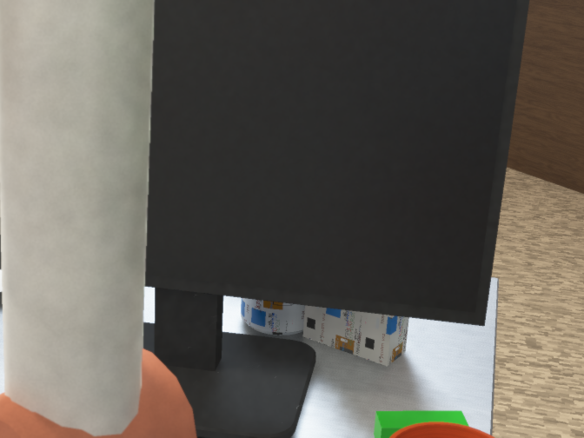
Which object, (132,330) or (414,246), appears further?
(414,246)

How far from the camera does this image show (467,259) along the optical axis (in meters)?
0.75

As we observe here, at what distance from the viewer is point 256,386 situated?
81.0 centimetres

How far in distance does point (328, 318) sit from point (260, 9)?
32.0 centimetres

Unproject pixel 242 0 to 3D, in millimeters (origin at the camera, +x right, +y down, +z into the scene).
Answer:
(-38, -164, 711)

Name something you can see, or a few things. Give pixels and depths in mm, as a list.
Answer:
- monitor [277, 174]: 751 mm

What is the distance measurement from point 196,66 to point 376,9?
0.479 feet

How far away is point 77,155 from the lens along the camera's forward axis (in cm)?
38.6

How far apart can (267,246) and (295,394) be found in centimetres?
13.2

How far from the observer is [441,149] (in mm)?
723

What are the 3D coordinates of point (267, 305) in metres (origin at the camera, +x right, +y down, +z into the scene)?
(-0.024, 0.083, 0.909)

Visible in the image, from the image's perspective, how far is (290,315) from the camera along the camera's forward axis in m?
0.91

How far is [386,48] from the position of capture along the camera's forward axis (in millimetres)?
705

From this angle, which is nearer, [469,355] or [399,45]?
[399,45]

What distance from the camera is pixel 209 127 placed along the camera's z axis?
0.75 metres

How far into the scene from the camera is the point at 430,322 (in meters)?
0.97

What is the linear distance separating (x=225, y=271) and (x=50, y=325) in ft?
1.24
